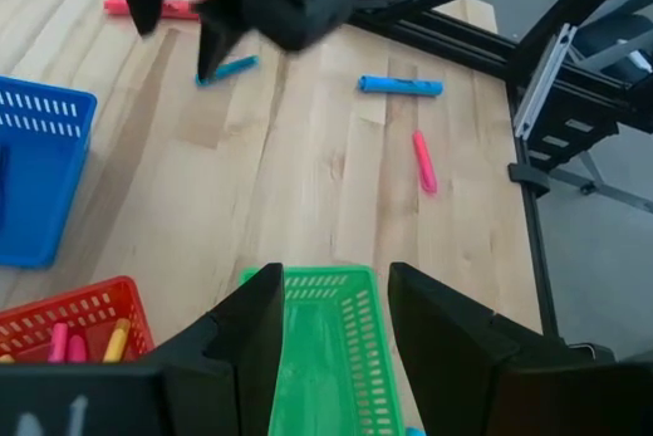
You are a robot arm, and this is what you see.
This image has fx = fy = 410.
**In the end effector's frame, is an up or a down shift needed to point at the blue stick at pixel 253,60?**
Up.

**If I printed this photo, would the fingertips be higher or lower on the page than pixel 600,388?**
Higher.

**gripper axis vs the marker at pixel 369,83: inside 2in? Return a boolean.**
False

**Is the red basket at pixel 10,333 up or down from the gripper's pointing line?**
Down.

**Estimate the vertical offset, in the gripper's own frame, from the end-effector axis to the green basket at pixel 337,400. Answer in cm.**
Down 21cm.

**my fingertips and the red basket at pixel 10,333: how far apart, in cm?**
Approximately 27cm.

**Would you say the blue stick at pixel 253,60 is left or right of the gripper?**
Left.

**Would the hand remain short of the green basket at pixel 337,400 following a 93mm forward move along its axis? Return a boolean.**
True

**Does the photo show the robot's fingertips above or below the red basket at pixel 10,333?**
Above.

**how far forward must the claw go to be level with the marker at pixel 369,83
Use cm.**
Approximately 44cm.

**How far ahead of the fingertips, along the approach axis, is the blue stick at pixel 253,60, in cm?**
Approximately 42cm.

